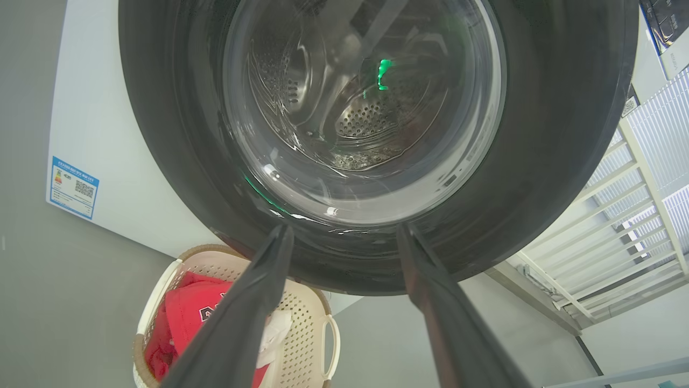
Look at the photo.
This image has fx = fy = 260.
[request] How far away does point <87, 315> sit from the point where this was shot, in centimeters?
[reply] 40.2 centimeters.
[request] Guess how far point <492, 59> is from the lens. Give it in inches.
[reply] 10.9 inches.
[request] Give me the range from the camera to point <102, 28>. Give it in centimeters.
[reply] 28.8 centimeters.
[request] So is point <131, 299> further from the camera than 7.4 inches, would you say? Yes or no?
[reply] Yes.
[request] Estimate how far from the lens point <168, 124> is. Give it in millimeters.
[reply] 312 millimeters.
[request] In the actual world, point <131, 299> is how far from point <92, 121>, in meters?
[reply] 0.310 meters.
